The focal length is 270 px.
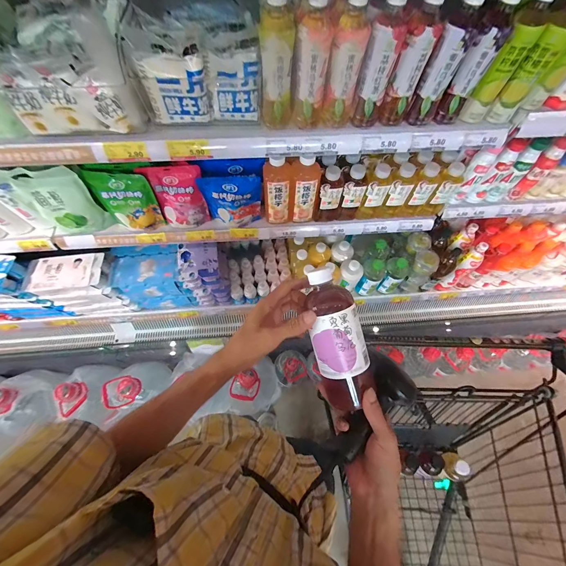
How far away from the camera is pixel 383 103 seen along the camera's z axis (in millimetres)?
558

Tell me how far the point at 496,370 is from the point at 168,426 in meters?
1.487

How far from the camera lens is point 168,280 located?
94.7 centimetres

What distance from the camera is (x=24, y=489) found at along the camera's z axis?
24.5 centimetres

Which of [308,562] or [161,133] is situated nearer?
[308,562]

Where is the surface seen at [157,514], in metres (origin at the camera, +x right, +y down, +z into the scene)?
(-0.109, 0.201, 0.232)

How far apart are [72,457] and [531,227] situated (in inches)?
57.72

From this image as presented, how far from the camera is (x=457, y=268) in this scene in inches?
40.47

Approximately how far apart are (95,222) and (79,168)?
0.527ft

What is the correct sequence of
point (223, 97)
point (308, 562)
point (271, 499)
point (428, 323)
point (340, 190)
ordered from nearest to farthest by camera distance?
point (308, 562) < point (271, 499) < point (223, 97) < point (340, 190) < point (428, 323)

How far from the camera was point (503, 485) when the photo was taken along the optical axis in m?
0.718

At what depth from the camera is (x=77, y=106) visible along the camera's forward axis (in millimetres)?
485

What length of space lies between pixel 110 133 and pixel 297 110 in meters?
0.387

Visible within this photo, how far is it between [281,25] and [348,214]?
20.64 inches

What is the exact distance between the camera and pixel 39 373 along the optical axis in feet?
3.373

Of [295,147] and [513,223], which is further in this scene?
[513,223]

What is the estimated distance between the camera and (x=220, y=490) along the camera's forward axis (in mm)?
316

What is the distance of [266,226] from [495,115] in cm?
60.9

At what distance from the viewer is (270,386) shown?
1102 millimetres

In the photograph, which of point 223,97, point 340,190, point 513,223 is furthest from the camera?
point 513,223

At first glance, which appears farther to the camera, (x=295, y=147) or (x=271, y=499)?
(x=295, y=147)

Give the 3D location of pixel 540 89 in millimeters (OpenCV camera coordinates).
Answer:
(527, -395, 548)

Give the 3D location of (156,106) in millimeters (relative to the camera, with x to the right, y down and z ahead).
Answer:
(-251, -350, 530)
